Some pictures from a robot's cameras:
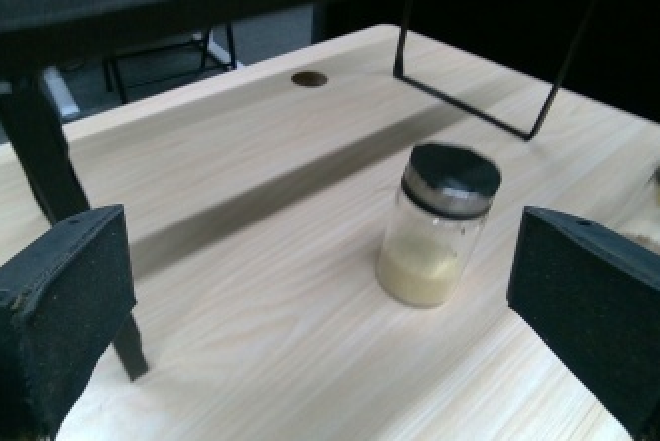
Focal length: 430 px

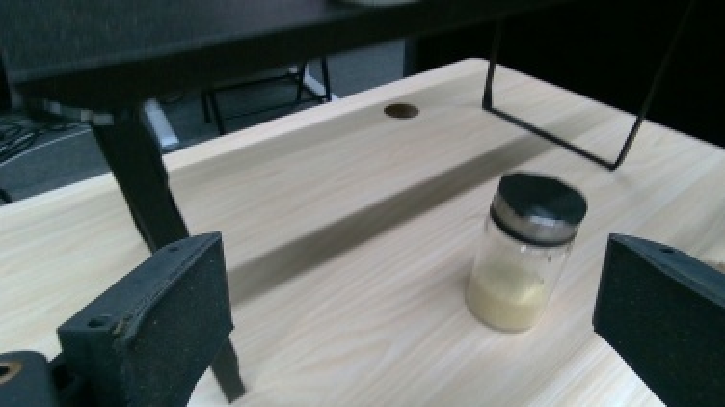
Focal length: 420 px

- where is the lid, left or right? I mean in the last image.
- right
